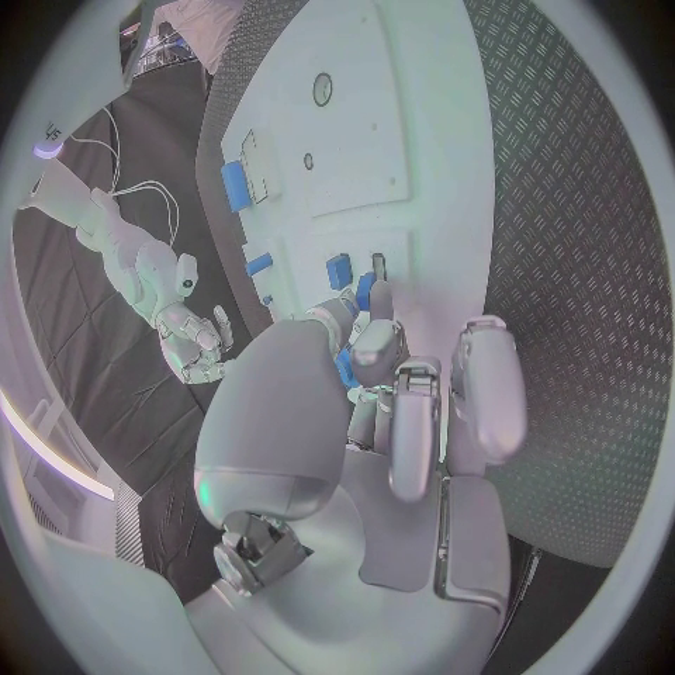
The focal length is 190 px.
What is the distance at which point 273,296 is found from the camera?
1.030ft

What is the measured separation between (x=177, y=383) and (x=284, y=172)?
1.262 meters

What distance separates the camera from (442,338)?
5.36 inches

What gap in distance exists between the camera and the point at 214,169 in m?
0.311

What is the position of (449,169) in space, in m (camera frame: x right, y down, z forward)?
(0.060, -0.076, 0.079)

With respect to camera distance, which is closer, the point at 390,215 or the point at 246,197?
the point at 390,215

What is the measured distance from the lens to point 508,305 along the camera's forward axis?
9.3 centimetres

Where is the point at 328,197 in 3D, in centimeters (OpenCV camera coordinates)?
(-1.0, -9.5, 14.2)

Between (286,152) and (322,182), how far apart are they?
0.200 ft

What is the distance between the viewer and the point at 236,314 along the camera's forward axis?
3.383ft

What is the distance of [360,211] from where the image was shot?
13.6 centimetres

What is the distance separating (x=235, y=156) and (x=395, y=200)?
0.281m

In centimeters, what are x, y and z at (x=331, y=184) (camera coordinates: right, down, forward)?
(-0.8, -9.9, 13.4)

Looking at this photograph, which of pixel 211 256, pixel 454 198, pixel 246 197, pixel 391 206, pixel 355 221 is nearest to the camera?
pixel 454 198

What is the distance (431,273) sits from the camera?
0.391ft

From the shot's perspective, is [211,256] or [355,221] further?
[211,256]

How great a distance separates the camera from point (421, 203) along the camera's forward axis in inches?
3.97

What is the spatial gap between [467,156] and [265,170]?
19.2 cm

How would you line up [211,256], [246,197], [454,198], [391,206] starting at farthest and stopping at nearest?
[211,256] → [246,197] → [391,206] → [454,198]

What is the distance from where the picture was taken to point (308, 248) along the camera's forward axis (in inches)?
7.96

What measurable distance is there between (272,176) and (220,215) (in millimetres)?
349

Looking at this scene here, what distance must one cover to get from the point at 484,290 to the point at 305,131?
168mm

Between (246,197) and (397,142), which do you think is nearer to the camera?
(397,142)
